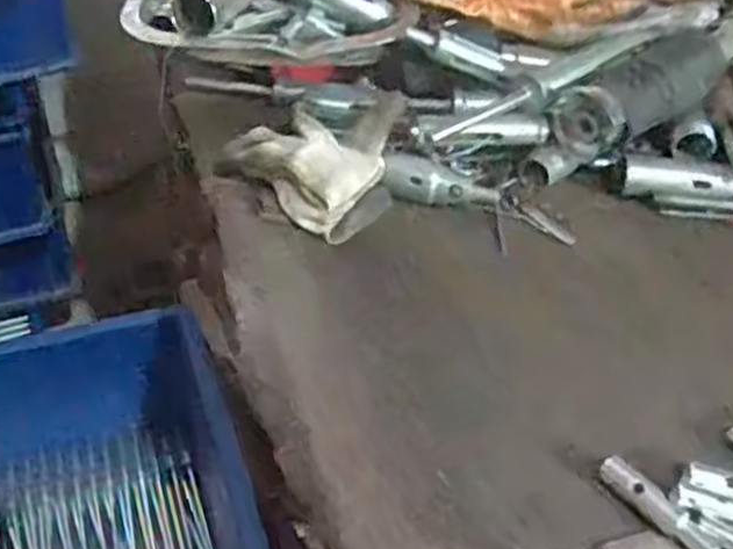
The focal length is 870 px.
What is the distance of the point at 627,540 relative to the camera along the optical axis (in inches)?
14.15

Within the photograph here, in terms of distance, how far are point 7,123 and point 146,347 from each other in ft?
0.915

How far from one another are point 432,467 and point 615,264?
7.21 inches

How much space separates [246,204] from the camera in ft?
1.553

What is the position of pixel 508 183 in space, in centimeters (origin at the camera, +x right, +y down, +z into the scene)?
(8.2, -5.4, 51.7)

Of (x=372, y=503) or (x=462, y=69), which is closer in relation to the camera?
(x=372, y=503)

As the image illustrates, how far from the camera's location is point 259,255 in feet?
1.474

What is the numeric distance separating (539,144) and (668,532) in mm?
239

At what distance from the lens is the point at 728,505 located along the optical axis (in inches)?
14.59

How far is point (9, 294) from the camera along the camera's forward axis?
93.0 centimetres

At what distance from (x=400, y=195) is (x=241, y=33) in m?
0.148

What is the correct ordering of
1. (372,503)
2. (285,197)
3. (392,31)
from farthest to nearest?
(392,31), (285,197), (372,503)

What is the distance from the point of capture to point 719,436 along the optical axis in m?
0.404

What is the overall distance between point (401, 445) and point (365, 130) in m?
0.191

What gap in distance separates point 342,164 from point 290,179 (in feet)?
0.094

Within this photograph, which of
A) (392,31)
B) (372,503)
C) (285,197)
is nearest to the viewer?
(372,503)

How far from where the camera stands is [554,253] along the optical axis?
19.30 inches

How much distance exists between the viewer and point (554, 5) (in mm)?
562

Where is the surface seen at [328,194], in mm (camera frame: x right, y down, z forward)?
(-21, -42, 450)

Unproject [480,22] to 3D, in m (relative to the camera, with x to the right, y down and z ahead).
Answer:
(0.073, -0.163, 0.565)

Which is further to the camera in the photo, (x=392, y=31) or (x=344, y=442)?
(x=392, y=31)

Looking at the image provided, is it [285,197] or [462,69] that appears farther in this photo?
[462,69]

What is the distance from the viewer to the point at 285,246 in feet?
1.500
